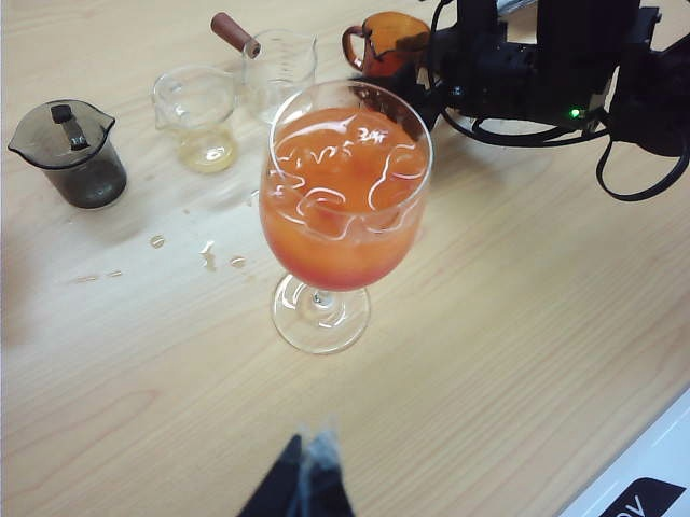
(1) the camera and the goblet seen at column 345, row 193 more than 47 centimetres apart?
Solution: Nope
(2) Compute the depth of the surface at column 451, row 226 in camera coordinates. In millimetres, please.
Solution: About 414 millimetres.
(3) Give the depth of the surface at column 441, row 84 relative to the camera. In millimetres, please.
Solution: That's 396 millimetres.
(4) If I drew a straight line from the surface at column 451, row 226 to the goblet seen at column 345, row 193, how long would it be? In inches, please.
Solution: The distance is about 9.1 inches.
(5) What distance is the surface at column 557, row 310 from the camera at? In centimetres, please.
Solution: The depth is 39.3 centimetres.
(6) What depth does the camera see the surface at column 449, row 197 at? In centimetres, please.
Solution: About 42.6 centimetres from the camera.
